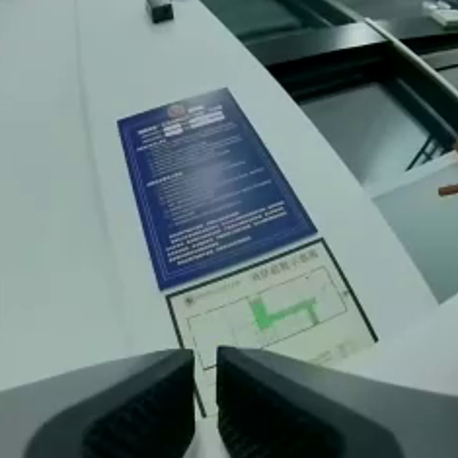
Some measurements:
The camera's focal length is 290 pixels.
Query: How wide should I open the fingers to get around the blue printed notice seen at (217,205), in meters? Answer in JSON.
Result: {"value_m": 0.291}
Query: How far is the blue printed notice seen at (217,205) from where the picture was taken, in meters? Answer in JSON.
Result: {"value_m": 0.569}
